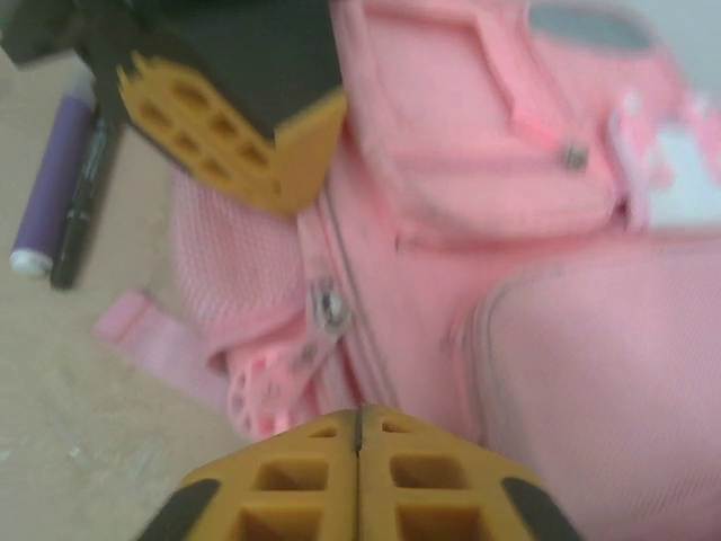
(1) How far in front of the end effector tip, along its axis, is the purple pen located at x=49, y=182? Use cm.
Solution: 12.9 centimetres.
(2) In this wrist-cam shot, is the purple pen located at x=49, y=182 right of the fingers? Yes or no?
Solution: No.
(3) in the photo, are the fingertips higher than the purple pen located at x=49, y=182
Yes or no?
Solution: No.
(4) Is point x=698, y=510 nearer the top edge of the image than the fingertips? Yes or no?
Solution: No.
